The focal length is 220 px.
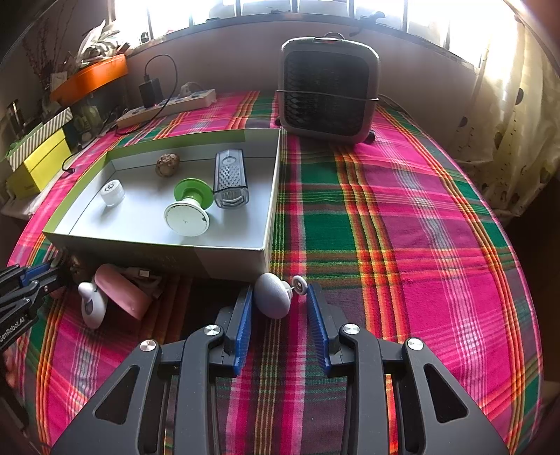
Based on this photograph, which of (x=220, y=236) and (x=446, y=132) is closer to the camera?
(x=220, y=236)

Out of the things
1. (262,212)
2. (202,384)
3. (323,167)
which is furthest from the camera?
(323,167)

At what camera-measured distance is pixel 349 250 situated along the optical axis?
0.15 m

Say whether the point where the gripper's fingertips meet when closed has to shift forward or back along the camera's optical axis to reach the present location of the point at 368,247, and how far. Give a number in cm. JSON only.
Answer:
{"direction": "forward", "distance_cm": 1.9}

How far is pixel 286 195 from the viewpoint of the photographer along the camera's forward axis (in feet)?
0.61

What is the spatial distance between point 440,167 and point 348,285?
24.1cm

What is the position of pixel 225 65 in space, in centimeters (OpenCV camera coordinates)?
(-13.6, -43.6, 41.6)

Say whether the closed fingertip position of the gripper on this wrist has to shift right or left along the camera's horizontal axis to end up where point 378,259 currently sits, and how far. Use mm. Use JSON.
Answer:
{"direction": "right", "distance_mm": 70}

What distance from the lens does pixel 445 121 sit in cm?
42.8

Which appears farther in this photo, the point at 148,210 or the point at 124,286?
the point at 148,210

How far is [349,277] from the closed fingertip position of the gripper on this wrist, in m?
0.05

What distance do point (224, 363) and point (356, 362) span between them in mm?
46

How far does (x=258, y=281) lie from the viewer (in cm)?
11.5

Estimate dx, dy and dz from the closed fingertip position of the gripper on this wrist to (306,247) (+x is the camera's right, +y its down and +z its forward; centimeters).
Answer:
(1.8, -2.8, 2.2)

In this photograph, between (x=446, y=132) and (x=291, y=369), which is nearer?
(x=291, y=369)

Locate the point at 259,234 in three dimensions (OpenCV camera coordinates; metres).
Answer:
(-0.014, 0.000, 0.156)

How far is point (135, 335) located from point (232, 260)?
87 mm

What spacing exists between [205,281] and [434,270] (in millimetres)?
168

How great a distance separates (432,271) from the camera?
13.2 cm

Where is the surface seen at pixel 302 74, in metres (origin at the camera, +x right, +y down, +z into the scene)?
(0.027, -0.177, 0.189)

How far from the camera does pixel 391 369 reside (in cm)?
6.3

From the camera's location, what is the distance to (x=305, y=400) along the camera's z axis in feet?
0.29

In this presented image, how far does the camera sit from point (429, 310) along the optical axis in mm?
114

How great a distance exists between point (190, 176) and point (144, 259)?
4.56 inches

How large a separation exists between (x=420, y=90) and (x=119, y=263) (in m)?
0.70

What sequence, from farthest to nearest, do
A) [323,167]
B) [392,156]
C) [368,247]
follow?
[392,156] > [323,167] > [368,247]

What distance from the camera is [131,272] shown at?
0.12 metres
